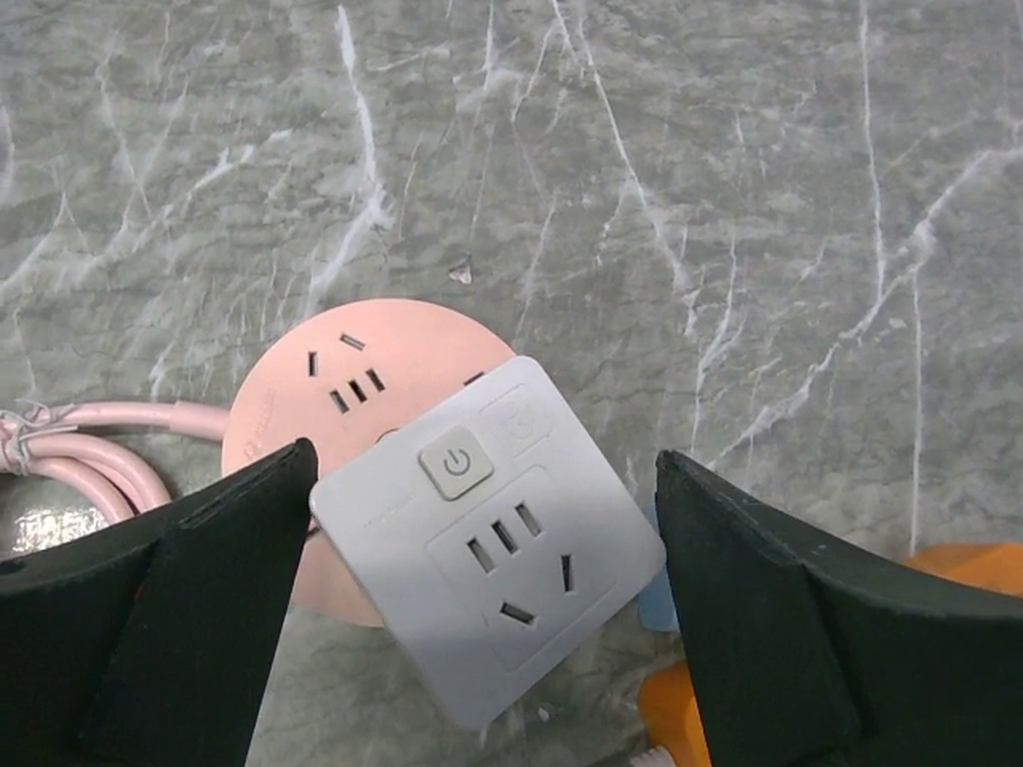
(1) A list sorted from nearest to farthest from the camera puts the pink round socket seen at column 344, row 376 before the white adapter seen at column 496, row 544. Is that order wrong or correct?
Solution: wrong
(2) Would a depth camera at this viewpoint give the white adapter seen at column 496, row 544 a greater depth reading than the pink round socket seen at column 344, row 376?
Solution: no
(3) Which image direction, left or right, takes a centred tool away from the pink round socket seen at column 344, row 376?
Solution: right
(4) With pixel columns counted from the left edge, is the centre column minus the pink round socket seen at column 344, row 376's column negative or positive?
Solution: positive
